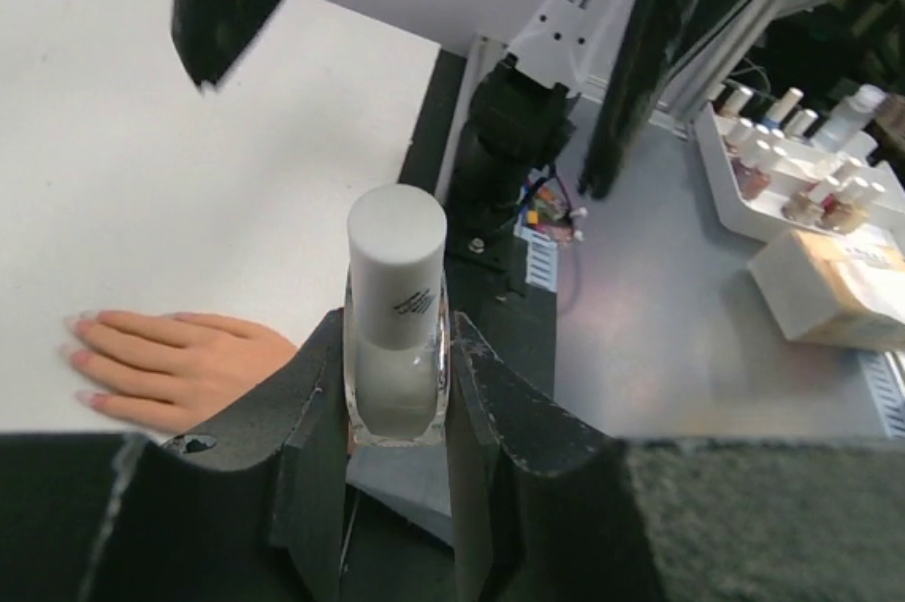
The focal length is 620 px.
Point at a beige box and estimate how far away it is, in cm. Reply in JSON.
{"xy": [837, 292], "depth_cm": 56.1}
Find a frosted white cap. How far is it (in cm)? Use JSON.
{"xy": [397, 227], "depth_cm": 9.9}
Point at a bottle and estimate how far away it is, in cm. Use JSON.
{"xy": [851, 116], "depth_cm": 78.5}
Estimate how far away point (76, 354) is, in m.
0.40
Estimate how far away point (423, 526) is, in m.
0.38
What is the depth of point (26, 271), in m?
0.43
